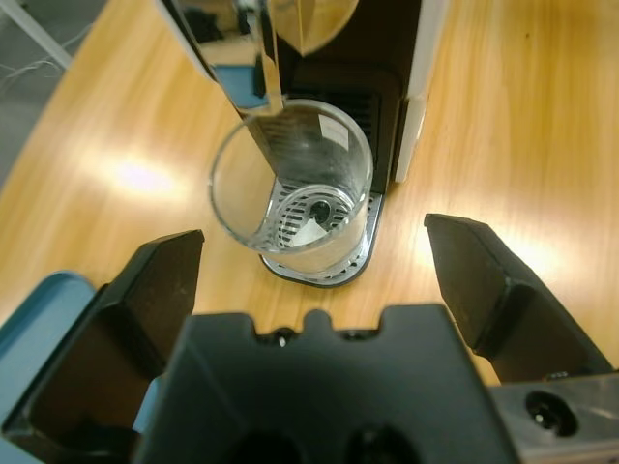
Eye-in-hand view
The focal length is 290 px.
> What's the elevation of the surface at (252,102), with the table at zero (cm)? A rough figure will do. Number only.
14
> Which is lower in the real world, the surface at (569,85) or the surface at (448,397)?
surface at (569,85)
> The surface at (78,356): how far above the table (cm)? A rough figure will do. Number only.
16
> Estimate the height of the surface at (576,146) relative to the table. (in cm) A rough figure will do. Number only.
0
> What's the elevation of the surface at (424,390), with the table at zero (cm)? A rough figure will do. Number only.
16
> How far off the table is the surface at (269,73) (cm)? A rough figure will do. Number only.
15
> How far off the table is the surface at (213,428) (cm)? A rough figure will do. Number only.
17
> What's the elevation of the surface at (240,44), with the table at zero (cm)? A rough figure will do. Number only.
16
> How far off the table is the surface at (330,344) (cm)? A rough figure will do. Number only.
16
